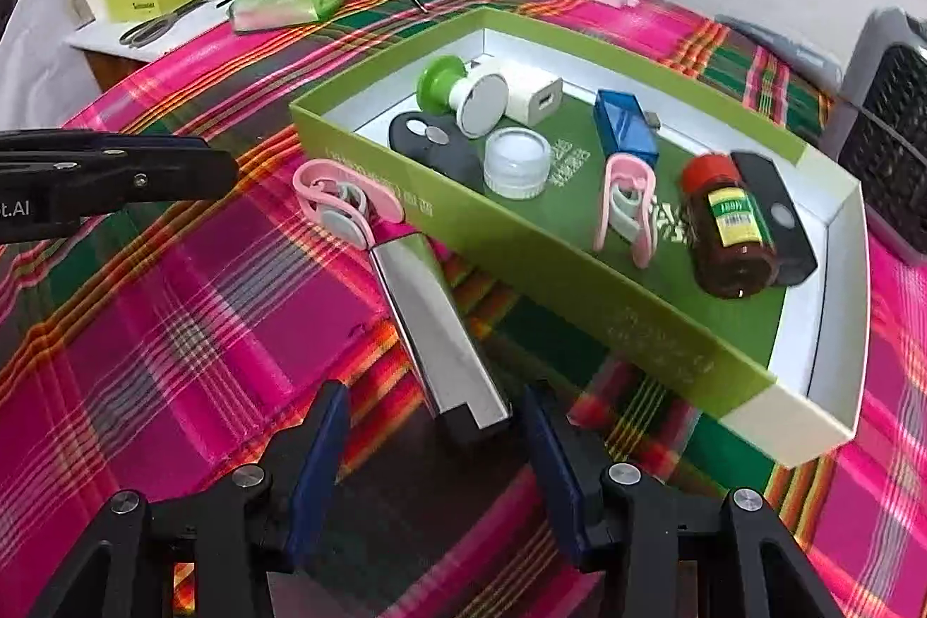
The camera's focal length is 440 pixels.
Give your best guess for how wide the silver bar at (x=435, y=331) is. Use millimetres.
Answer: About 17 millimetres
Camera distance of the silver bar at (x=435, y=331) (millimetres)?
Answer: About 127 millimetres
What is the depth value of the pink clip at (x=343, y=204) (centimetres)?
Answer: About 15.3 centimetres
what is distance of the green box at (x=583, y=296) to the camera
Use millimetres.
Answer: About 125 millimetres
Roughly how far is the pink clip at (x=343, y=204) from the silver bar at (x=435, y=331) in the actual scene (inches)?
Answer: About 2.4 inches
